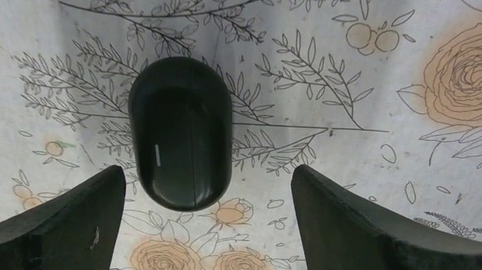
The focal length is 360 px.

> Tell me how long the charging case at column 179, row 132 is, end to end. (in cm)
Around 5.9 cm
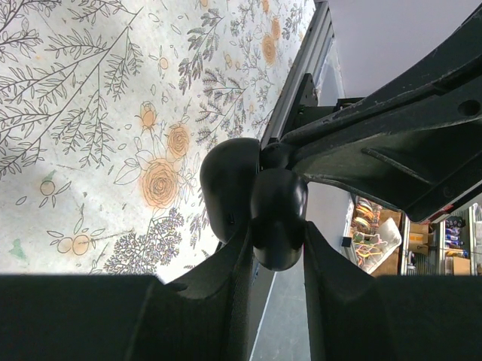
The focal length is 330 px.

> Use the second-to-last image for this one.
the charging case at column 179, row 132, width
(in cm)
Around 3.8 cm
